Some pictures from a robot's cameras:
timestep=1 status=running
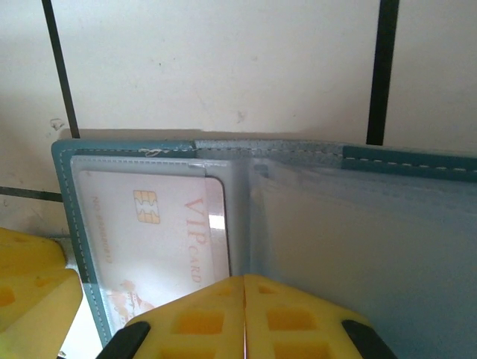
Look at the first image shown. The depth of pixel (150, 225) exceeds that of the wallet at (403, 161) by 31 mm.
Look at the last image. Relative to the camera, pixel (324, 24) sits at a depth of 70 mm.
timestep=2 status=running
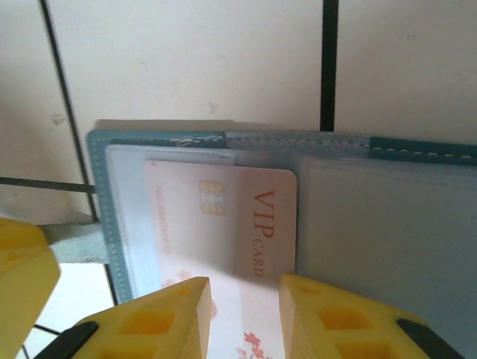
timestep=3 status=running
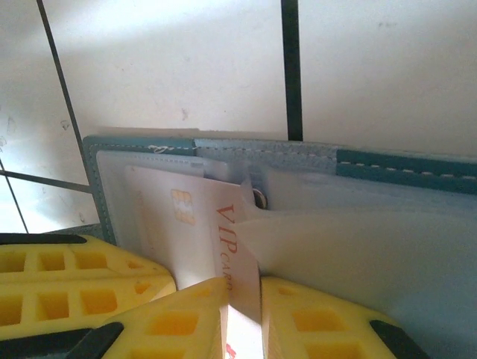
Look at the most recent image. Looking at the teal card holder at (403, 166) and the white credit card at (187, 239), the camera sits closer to the teal card holder.
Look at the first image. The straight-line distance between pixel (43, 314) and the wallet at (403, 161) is 120 mm.
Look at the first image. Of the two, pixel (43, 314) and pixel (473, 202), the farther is pixel (43, 314).
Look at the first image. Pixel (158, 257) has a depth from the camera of 106 mm.
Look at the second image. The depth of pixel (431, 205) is 80 mm.
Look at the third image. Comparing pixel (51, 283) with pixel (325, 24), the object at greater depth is pixel (51, 283).
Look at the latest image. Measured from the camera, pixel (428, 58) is 53 mm away.
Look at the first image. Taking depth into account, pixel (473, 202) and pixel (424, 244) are 15 mm apart.
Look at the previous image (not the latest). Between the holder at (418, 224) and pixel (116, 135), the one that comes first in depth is the holder at (418, 224).
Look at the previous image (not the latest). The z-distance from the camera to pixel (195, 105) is 96 mm.
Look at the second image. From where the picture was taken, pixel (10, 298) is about 97 mm away.
